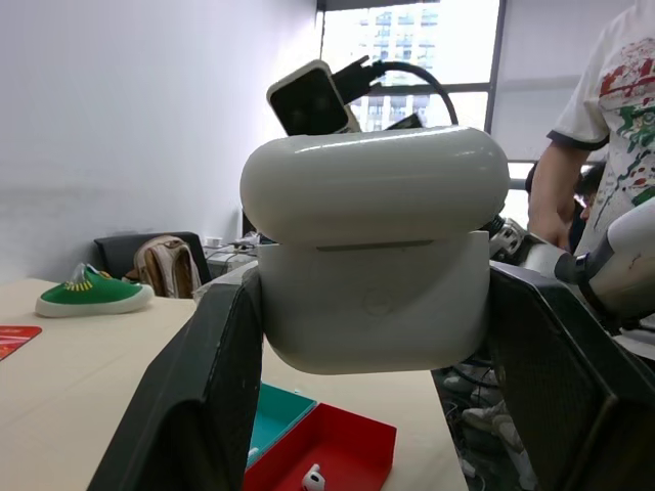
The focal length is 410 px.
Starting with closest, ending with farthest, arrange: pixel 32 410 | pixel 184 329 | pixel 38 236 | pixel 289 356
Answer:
1. pixel 184 329
2. pixel 289 356
3. pixel 32 410
4. pixel 38 236

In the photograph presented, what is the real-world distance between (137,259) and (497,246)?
959 mm

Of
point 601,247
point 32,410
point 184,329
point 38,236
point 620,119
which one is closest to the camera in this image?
point 184,329

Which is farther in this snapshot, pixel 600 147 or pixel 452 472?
pixel 600 147

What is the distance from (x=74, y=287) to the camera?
2.254 feet

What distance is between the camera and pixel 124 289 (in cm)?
73.3

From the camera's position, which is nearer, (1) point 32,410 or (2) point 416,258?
(2) point 416,258

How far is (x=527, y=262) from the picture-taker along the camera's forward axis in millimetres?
356

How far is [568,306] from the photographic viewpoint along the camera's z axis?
7.0 cm

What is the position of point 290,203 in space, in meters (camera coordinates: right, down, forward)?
(-0.006, -0.009, 0.074)

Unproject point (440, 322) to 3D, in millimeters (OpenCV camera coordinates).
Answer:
(25, 15, 85)

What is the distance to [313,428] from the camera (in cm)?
35.9

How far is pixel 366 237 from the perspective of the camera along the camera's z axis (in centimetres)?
7.9

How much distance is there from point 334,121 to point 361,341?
203 mm

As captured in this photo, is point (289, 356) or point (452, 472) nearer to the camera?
point (289, 356)

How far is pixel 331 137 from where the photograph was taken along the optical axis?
77 millimetres

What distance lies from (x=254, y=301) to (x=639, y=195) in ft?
2.441

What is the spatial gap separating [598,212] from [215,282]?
844mm

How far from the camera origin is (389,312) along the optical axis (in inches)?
3.40

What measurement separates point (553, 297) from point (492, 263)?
0.080ft

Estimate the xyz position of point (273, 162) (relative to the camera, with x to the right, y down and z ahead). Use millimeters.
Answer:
(-9, -16, 74)

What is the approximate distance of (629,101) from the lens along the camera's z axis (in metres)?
0.660

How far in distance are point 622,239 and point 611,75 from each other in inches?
23.26
